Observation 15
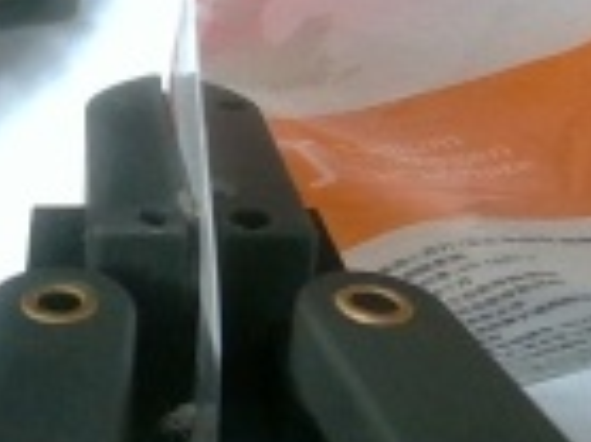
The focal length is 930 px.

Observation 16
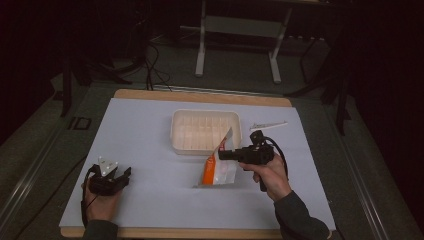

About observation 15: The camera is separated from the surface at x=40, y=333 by 69 mm.
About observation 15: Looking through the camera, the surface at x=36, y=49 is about 414 mm away.
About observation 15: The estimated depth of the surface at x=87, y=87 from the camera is 388 mm.
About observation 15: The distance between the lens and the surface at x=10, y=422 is 60 mm.
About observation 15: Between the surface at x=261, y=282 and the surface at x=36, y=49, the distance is 358 mm.
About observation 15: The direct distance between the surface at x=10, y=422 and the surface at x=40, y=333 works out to 10 mm.
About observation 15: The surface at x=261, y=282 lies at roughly 85 mm from the camera.
